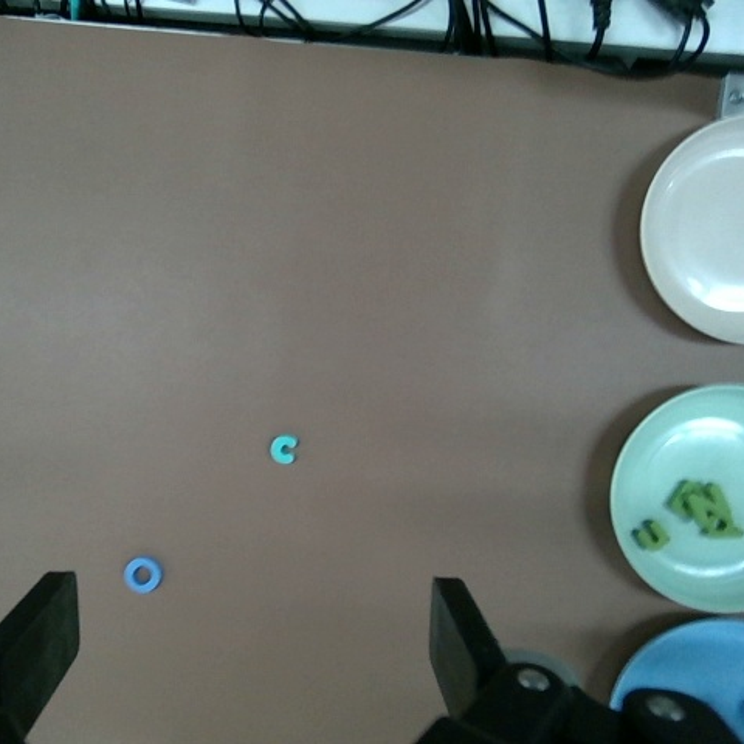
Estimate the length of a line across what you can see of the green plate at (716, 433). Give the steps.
True size ≈ 19.5 cm
Edge pixels: (697, 388), (697, 608)
Apparent size = 608 - 388 = 220 px
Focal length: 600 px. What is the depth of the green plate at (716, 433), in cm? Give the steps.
Distance from the camera = focal length * true size / apparent size = 600 * 19.5 / 220 = 53.2 cm
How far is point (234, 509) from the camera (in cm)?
55.6
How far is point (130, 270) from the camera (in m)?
0.555
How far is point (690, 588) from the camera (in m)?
0.531
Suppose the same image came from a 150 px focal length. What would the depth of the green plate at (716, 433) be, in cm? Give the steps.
Distance from the camera = focal length * true size / apparent size = 150 * 19.5 / 220 = 13.3 cm
